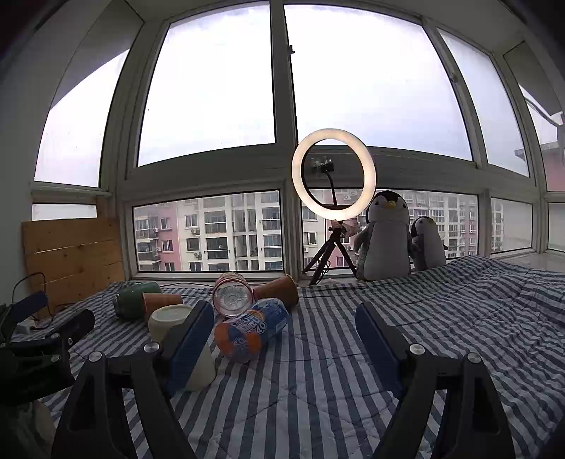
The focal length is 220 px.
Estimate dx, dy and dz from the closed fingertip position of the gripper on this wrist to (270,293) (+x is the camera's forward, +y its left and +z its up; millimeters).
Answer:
(323, 27, -65)

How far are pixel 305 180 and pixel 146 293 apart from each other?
53.1cm

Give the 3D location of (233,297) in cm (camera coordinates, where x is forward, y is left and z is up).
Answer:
(43.1, 10.1, -10.6)

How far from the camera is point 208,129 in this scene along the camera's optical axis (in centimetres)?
69.4

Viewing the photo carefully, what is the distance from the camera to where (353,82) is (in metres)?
0.672

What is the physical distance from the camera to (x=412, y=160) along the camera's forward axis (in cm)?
64.0

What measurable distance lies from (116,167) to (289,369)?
3.214ft

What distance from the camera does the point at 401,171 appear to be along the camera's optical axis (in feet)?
2.133

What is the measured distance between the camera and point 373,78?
2.177 feet

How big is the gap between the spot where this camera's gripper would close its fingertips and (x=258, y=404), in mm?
154

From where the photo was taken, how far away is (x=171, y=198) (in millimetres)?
730

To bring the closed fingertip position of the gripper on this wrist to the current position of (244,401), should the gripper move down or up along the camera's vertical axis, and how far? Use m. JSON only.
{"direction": "down", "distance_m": 0.138}

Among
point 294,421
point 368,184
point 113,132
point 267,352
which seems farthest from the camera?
point 113,132

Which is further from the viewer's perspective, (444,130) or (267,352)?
(444,130)

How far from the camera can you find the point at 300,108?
0.697 meters

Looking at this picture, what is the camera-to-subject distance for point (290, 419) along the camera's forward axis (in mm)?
168

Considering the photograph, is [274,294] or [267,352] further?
[274,294]

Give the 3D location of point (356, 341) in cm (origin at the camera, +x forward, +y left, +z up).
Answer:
(31.3, -11.9, -15.4)

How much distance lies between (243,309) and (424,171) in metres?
0.758

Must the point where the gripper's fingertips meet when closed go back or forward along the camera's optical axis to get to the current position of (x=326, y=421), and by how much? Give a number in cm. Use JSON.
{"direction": "forward", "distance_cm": 3.1}

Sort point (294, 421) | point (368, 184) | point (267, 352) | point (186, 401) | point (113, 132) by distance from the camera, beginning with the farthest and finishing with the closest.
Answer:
point (113, 132)
point (368, 184)
point (267, 352)
point (186, 401)
point (294, 421)

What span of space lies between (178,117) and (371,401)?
99.9 centimetres

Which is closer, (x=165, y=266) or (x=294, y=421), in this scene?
(x=294, y=421)

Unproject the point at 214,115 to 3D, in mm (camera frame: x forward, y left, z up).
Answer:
(686, 255, 490)

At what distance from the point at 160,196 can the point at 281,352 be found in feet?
2.341

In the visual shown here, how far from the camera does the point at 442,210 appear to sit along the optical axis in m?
0.719

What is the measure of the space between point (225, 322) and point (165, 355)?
22.3 centimetres
